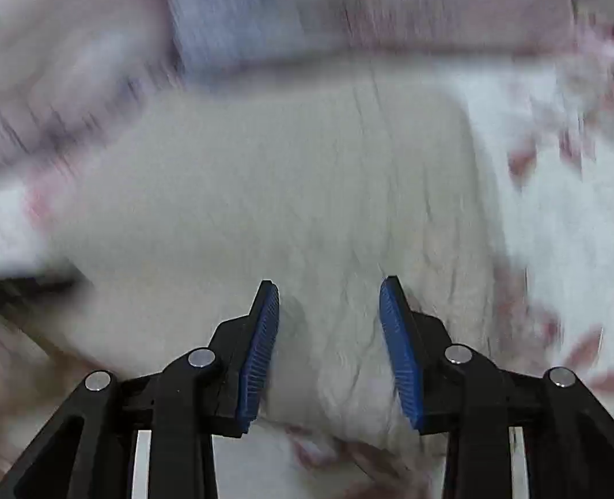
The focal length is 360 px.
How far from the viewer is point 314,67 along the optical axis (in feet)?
0.956

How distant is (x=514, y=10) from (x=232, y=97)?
0.841 feet

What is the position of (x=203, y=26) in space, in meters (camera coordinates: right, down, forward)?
(-0.099, -0.200, 0.269)

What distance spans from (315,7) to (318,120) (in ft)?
0.348

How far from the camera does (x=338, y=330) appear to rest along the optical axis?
0.149 metres

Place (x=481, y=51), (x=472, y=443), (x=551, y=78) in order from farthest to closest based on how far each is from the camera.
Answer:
(x=481, y=51) → (x=551, y=78) → (x=472, y=443)

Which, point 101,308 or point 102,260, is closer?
point 101,308

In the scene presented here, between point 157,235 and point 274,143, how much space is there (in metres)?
0.098

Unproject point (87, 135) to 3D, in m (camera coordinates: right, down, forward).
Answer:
(-0.245, -0.116, 0.322)

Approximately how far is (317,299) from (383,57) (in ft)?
0.765

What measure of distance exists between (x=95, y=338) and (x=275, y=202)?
0.428 feet

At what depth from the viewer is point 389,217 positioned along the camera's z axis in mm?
180

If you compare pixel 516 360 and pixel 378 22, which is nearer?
pixel 516 360

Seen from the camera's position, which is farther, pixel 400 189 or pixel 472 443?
pixel 400 189

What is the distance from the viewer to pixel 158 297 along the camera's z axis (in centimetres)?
17.6

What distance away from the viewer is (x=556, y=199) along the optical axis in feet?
0.513

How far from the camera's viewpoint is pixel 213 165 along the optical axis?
23.0cm

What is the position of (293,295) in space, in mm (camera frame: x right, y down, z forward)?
(-6, 21, 163)

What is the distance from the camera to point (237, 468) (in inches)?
4.66

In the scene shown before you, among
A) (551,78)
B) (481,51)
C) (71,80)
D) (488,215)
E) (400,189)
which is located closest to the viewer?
(488,215)

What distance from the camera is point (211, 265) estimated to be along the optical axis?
181 mm

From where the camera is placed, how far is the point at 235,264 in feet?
0.585
